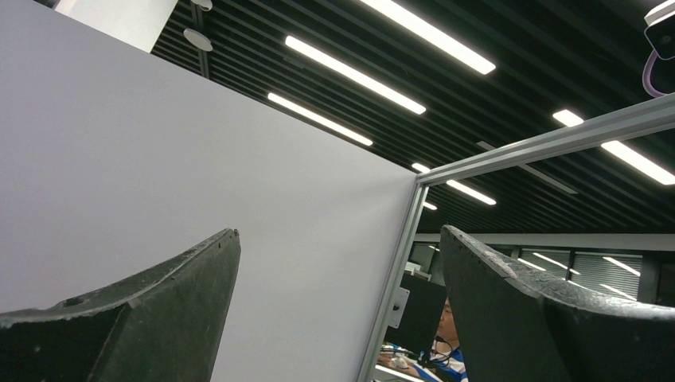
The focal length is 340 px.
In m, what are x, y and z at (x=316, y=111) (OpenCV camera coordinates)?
(-0.253, -0.774, 3.293)

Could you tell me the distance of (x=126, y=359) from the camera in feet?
0.235

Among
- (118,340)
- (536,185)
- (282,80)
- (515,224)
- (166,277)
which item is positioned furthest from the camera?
(515,224)

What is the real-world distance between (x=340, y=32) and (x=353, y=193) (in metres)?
1.731

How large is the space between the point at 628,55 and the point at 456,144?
1.472 metres

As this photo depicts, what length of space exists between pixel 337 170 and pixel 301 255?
0.719 feet

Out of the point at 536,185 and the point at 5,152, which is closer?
the point at 5,152

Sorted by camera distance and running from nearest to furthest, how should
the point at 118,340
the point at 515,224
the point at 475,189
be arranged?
the point at 118,340 → the point at 475,189 → the point at 515,224

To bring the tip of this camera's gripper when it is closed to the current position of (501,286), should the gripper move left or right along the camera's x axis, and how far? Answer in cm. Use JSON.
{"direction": "right", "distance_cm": 4.4}

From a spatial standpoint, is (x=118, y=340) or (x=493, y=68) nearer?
(x=118, y=340)

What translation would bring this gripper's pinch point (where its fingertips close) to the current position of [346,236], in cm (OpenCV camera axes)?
(1.1, 9.0, 68.6)

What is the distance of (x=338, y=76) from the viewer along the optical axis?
8.717 feet

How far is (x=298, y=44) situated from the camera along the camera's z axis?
237.9cm

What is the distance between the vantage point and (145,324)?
3.07 inches

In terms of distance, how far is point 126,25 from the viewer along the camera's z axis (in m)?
1.533

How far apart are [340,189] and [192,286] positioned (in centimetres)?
73.8

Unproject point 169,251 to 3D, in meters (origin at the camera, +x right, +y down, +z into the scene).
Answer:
(-0.363, 0.125, 0.716)

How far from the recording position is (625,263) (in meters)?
3.704

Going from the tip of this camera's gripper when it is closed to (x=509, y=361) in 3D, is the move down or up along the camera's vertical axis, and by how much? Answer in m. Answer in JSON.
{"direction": "down", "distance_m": 0.025}

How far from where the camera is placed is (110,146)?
701 millimetres

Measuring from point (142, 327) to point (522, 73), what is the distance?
2320mm

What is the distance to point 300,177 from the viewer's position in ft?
2.661

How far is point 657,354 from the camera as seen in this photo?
1.97 inches

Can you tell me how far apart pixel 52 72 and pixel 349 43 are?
190.0 centimetres

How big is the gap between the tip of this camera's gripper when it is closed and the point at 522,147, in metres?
0.550

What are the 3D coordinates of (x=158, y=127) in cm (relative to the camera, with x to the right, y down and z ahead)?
(-39.5, -13.7, 73.0)

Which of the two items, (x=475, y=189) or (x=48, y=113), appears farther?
(x=475, y=189)
